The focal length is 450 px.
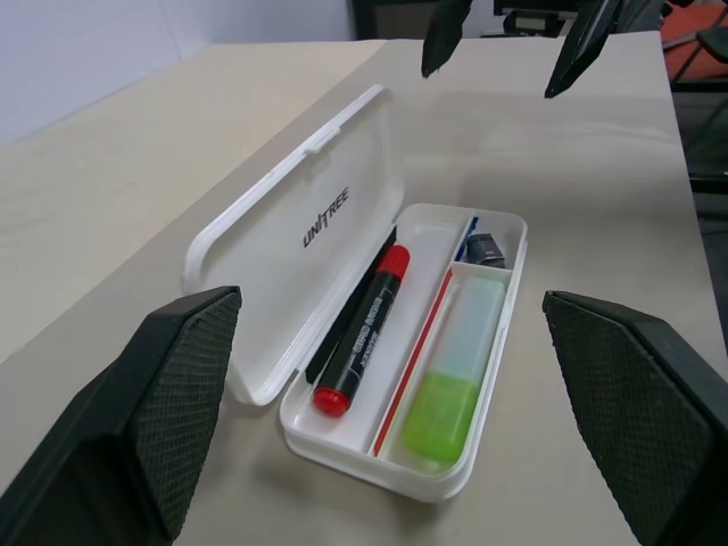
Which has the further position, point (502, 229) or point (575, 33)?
point (502, 229)

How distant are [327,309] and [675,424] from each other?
0.180 meters

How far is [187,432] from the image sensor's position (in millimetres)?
72

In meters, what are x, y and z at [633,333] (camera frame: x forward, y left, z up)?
(0.072, -0.044, -0.009)

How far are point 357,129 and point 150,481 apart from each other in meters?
0.211

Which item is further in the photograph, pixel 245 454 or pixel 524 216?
pixel 524 216

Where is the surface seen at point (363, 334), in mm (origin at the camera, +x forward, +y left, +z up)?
(219, 1, -29)

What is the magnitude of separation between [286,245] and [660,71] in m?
0.504

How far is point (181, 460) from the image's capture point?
2.74 inches

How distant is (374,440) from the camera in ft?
0.600

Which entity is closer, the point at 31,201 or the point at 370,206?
the point at 370,206

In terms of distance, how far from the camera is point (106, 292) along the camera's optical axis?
29.8 centimetres

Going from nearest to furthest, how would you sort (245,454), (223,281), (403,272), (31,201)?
(223,281)
(245,454)
(403,272)
(31,201)

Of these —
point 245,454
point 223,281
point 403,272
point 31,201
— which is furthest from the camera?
point 31,201

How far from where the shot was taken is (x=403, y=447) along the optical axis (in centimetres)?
18.5

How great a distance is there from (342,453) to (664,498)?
0.129m

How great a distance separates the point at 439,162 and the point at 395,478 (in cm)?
27.7

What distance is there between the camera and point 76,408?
6.0cm

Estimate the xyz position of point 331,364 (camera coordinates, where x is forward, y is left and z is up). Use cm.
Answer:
(20.8, 1.5, -4.1)

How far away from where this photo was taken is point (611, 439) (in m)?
0.076

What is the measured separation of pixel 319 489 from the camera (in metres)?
0.183

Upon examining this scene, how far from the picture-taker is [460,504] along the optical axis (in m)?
0.172

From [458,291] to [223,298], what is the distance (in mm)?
177
